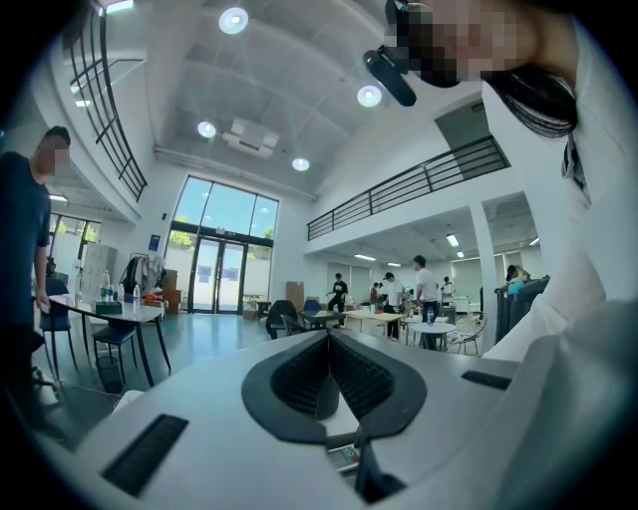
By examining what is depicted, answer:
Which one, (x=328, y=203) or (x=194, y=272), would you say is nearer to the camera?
(x=194, y=272)

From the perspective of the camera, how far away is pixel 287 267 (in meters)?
5.372

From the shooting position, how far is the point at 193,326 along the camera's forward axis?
272.4cm

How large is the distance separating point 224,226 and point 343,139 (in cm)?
513.3

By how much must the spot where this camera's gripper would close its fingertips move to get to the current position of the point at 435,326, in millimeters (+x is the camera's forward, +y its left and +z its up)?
(1311, -1284, -771)

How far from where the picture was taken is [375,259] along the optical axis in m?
6.096

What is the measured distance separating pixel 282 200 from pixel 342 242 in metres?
3.047

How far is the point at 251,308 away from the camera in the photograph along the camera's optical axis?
4553 millimetres

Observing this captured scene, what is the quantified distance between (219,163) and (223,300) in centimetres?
450.0

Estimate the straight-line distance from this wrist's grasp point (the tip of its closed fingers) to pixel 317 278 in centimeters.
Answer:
592.4

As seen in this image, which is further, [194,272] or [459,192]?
[194,272]

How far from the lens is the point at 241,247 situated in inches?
189.31

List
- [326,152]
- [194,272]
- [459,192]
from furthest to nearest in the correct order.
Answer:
[326,152]
[194,272]
[459,192]

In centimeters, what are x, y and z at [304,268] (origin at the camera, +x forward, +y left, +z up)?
(573.0, 72.7, -50.8)

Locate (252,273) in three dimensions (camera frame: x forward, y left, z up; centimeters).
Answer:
(488.9, 243.4, -62.7)

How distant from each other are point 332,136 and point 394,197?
325.4 cm

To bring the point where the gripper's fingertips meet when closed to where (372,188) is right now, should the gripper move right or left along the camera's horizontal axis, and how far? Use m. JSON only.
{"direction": "right", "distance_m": 1.352}

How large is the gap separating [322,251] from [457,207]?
438.7 centimetres

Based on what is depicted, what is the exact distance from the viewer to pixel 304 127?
160.49 inches

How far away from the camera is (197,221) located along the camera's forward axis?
154.51 inches

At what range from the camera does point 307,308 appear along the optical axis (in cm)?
311.7

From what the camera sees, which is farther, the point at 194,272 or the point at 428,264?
the point at 428,264

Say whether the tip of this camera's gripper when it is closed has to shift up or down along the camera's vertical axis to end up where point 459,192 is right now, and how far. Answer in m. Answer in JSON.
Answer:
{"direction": "up", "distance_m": 1.247}

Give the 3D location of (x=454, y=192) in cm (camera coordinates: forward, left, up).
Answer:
(225.7, -252.4, 121.4)

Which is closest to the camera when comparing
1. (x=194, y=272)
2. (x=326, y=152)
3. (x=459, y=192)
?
(x=459, y=192)

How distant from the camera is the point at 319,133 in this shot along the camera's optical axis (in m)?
4.369

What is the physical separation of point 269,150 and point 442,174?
499.9cm
